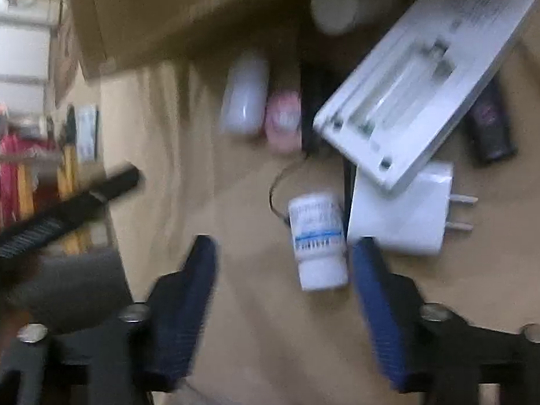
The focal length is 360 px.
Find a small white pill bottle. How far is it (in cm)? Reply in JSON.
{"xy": [317, 241], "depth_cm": 17.5}
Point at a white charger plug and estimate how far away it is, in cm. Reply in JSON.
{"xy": [404, 212], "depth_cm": 14.8}
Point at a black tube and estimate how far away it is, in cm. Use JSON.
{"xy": [491, 125], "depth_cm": 13.7}
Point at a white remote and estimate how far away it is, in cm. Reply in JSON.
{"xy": [427, 79], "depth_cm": 13.8}
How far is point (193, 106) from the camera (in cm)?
27.7
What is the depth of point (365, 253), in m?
0.112
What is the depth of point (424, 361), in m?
0.065
